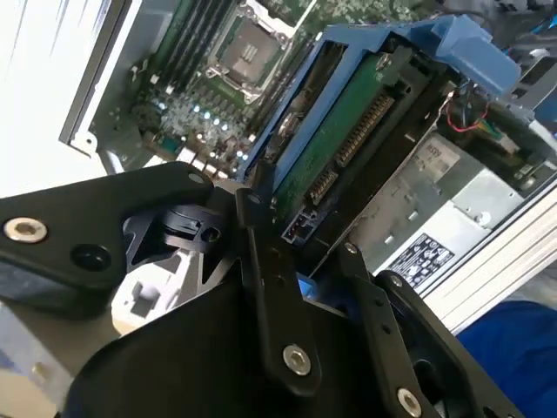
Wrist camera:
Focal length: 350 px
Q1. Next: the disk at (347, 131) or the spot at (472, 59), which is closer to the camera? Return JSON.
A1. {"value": "spot at (472, 59)"}

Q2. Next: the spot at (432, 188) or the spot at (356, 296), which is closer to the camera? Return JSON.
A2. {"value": "spot at (356, 296)"}

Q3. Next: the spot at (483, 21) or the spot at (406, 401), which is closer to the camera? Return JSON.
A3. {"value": "spot at (406, 401)"}

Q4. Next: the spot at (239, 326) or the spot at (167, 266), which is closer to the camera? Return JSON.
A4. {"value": "spot at (239, 326)"}

